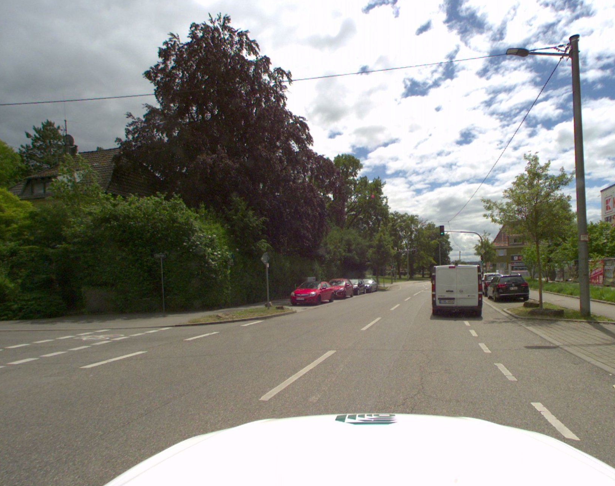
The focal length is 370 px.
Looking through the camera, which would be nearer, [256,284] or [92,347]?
[92,347]

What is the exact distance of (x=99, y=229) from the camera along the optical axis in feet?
60.5

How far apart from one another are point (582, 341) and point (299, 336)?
6704mm

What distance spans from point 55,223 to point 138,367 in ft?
50.8

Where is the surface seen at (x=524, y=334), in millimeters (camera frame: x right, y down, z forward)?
(5479, 2274, 8406)

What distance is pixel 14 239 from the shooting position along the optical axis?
1951 cm

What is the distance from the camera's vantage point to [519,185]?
1254 centimetres

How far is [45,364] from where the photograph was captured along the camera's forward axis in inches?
332

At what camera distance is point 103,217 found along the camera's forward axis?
18461 millimetres

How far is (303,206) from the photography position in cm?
2687

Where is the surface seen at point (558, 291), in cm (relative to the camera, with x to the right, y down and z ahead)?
(1531, 288, 2019)

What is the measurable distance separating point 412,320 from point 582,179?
22.7 feet

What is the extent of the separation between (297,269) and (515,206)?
1835cm

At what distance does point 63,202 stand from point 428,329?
65.7 ft

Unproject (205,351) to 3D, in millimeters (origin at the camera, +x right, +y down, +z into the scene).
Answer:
(-2245, 2443, 8583)

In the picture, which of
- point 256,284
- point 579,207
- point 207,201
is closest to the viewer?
point 579,207

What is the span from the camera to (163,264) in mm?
18974

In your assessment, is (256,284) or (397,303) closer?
(397,303)

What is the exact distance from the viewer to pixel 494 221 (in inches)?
536

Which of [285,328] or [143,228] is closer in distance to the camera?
[285,328]

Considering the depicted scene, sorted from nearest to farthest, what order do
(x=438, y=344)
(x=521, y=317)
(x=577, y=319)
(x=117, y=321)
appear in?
(x=438, y=344) → (x=577, y=319) → (x=521, y=317) → (x=117, y=321)

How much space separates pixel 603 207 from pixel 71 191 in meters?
54.9

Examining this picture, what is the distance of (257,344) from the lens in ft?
28.7
